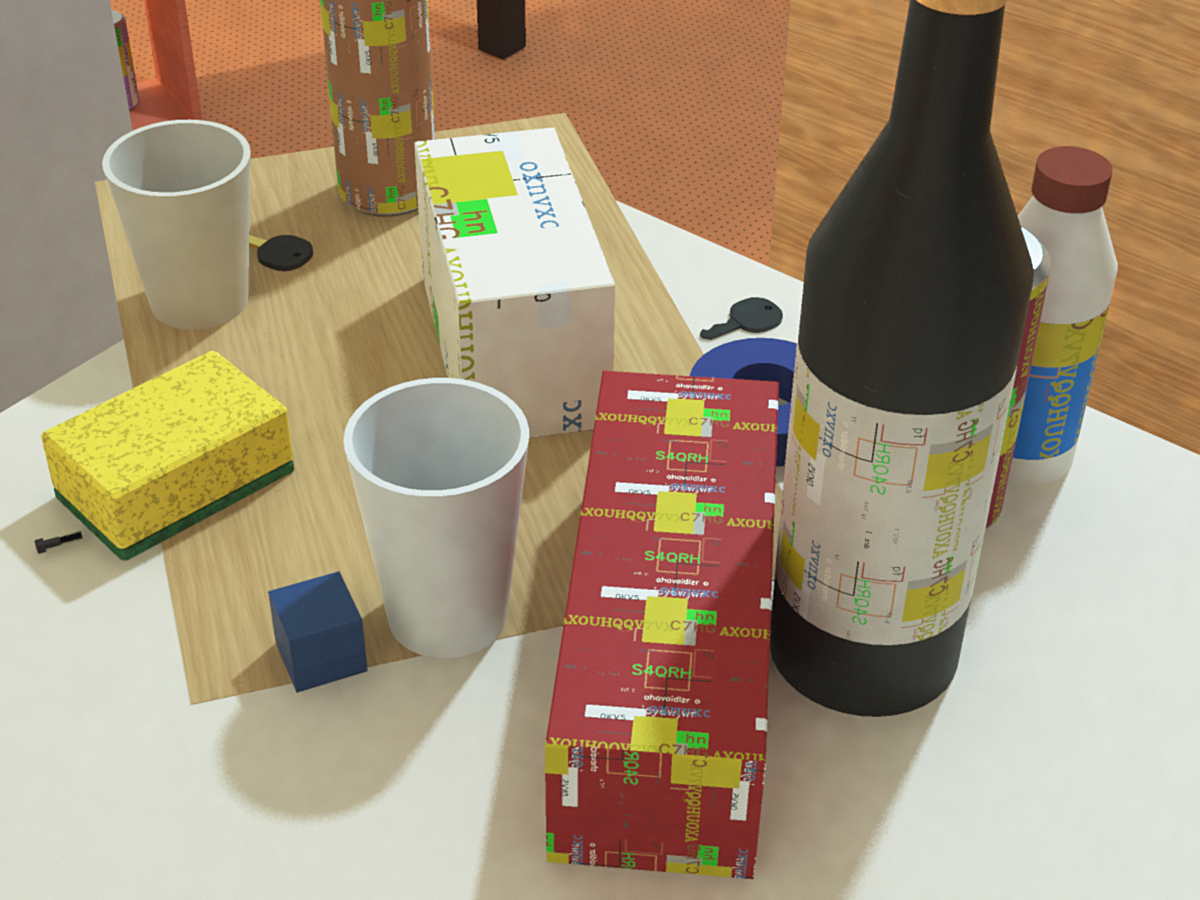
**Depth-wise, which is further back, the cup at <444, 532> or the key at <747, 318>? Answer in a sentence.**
Comparing the cup at <444, 532> with the key at <747, 318>, the object at greater depth is the key.

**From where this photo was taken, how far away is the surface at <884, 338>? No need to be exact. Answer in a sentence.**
The surface at <884, 338> appears at a camera distance of 60 cm.

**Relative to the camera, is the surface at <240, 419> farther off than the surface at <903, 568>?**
yep

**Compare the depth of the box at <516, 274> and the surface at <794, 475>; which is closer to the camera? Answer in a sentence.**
Between the box at <516, 274> and the surface at <794, 475>, the lens is nearest to the surface at <794, 475>.

